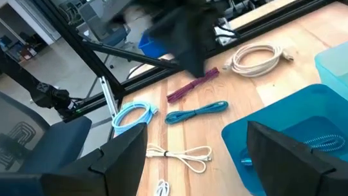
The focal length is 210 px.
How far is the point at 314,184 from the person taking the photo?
60 millimetres

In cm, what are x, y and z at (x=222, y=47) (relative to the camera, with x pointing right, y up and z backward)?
(15.5, 16.1, -65.8)

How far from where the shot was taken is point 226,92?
52.6 centimetres

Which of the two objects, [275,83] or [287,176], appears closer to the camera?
[287,176]

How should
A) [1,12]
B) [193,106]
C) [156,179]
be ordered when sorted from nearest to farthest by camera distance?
[156,179] → [193,106] → [1,12]

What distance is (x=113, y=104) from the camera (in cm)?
69.6

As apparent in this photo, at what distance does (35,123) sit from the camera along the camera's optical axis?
155.7cm

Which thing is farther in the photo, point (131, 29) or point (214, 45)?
point (131, 29)

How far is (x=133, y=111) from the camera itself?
0.659 m

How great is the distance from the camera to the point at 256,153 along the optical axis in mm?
94

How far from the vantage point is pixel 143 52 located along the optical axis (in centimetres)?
235.9

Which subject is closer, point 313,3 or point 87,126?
point 313,3

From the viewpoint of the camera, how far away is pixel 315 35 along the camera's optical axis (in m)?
0.514

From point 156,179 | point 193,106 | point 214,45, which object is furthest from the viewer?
point 214,45

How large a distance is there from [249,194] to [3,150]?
5.301ft

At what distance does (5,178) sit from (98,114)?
2.586 m

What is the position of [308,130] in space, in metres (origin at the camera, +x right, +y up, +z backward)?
(0.231, -0.055, -0.354)

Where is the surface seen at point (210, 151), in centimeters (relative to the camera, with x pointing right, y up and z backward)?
(7.3, -10.8, -41.9)

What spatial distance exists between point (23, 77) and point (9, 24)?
5430 mm

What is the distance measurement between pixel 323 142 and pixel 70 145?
136.2 cm

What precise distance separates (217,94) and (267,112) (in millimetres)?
187

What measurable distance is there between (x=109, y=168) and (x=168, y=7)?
0.193 m

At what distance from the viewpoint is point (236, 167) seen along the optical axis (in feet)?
1.227
